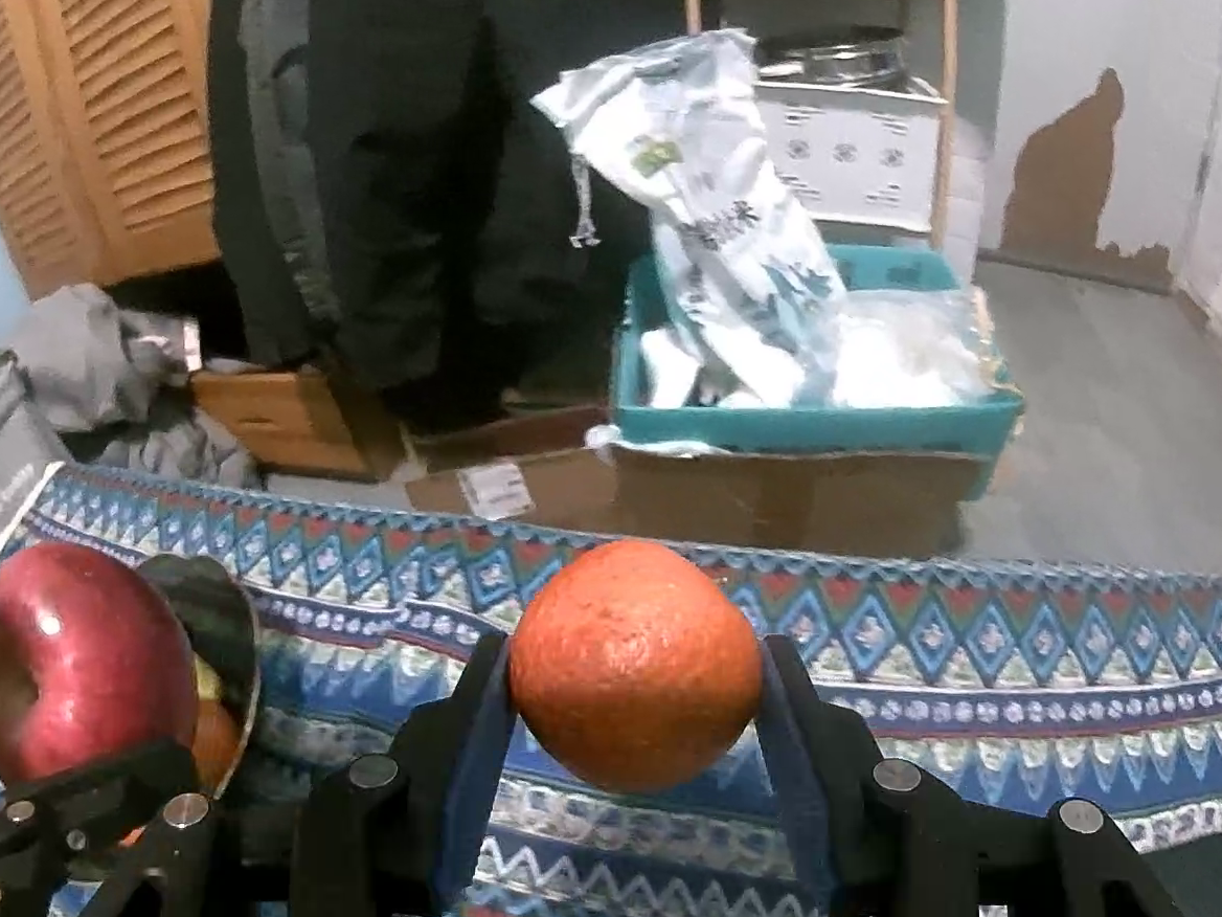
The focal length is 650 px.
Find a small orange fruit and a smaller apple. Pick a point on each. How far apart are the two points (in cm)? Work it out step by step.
Small orange fruit: at (634, 665), depth ~ 9.4 cm
Smaller apple: at (122, 670), depth ~ 10.7 cm
Gap across the image ~ 11.5 cm
Depth gap = 10.7 - 9.4 = 1.3 cm
Distance = sqrt(gap across the image**2 + depth gap**2) = sqrt(11.5**2 + 1.3**2) = 11.6 cm
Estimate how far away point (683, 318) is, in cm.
56.6
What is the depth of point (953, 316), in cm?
45.1
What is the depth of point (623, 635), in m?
0.096
